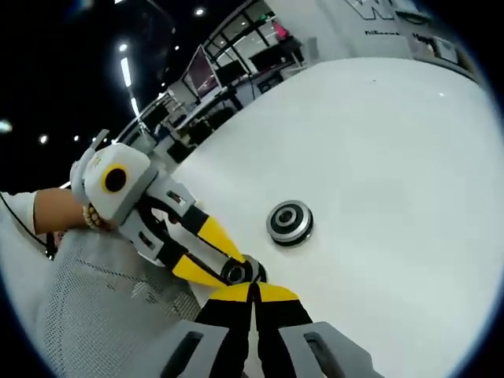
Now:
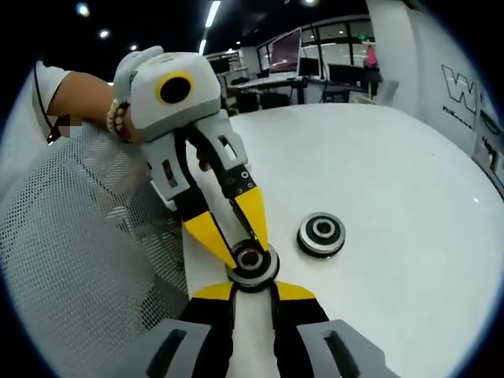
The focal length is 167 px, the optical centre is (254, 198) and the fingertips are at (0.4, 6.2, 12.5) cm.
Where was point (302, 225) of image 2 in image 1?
[267, 224]
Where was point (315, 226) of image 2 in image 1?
[277, 219]
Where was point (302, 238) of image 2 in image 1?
[272, 235]
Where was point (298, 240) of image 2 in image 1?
[271, 238]
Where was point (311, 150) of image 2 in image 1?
[256, 151]
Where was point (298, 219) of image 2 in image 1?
[263, 220]
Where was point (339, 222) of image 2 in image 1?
[299, 203]
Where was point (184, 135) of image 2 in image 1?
[146, 204]
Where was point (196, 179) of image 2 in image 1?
[171, 234]
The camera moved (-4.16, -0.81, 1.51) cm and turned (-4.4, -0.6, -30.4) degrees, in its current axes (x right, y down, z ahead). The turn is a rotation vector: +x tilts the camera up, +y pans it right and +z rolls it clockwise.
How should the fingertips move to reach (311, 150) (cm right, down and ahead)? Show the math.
Match in image 1: (256, 151)
Lens distortion: too large to triangulate
Depth ≈ 26.7 cm
Right of the camera ≈ 9.8 cm
Down from the camera ≈ -8.3 cm
From the fingertips = (right, down, depth) − fingertips = (9.8, -8.3, 26.7) − (0.4, 6.2, 12.5) = (9.4, -14.5, 14.2) cm
Between the fingers? no
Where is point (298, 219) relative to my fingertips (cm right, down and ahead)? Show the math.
Match in image 1: (263, 220)
Lens distortion: small
Corrected for the turn = (263, 220) rotated by (4.4, 0.6, 30.4) degrees = (256, 210)
Disparity in x = 256 − 298 = -42 px
Pixels from centre = 256 − 254 = 2 px
Depth = (focal length × move right − pixels from centre × move ahead) / disparity = (167 × (-4.16) − 2 × 1.51) / (-42) = (-694.72 − 3.02) / (-42) = -697.74 / (-42) = 16.6 cm
Right of the camera ≈ 4.6 cm
Down from the camera ≈ 2.1 cm
From the fingertips = (right, down, depth) − fingertips = (4.6, 2.1, 16.6) − (0.4, 6.2, 12.5) = (4.2, -4.1, 4.1) cm
Between the fingers? no
